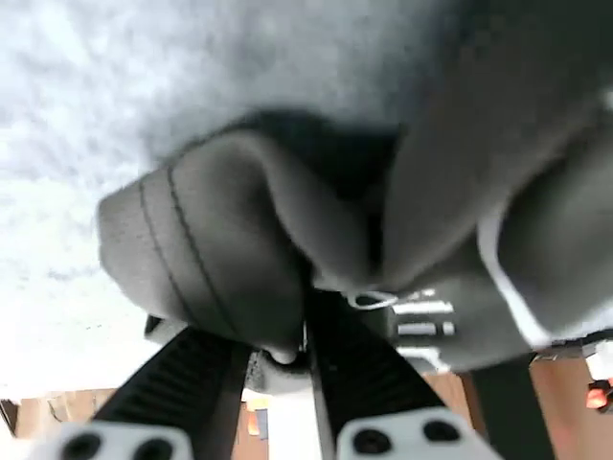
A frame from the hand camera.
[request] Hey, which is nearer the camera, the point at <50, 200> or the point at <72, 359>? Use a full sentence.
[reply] Of the point at <50, 200> and the point at <72, 359>, the shallower in depth is the point at <50, 200>.
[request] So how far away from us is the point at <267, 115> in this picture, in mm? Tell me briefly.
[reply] The point at <267, 115> is at a depth of 87 mm.
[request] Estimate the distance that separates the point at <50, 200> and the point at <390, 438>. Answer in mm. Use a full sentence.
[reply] The segment joining the point at <50, 200> and the point at <390, 438> has a length of 92 mm.
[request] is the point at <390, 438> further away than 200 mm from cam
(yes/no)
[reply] no
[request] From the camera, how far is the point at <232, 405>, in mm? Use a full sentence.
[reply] Seen from the camera, the point at <232, 405> lies at a depth of 99 mm.
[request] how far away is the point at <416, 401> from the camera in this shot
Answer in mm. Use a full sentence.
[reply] From where the picture was taken, the point at <416, 401> is about 83 mm away.
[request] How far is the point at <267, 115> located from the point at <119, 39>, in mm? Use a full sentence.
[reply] The Euclidean distance from the point at <267, 115> to the point at <119, 39> measures 30 mm.
